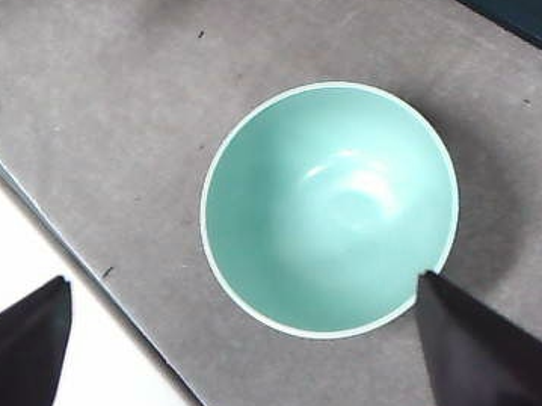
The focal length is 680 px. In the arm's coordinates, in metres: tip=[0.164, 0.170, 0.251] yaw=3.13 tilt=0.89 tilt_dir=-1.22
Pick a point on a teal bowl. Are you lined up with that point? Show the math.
Teal bowl: at (328, 212)
Spot straight below the gripper: (434, 394)
Error right in the picture ~ -0.044 m
Error up in the picture ~ 0.090 m
Picture right, in the arm's axes = (cos(yaw), sin(yaw)) = (cos(3.13), sin(3.13)) = (-1.000, 0.012)
Picture up, in the arm's axes = (-sin(yaw), cos(yaw)) = (-0.012, -1.000)
Move = error right * picture right + error up * picture up = -0.044 * (-1.000, 0.012) + 0.090 * (-0.012, -1.000) = (0.043, -0.091) m
Target = tip + move = (0.164, 0.170) + (0.043, -0.091) = (0.207, 0.079) m
Length of the move = sqrt(0.043**2 + (-0.091)**2) = 0.101 m
Lined up (within 0.02 m)? 0.101 >= 0.02, so no
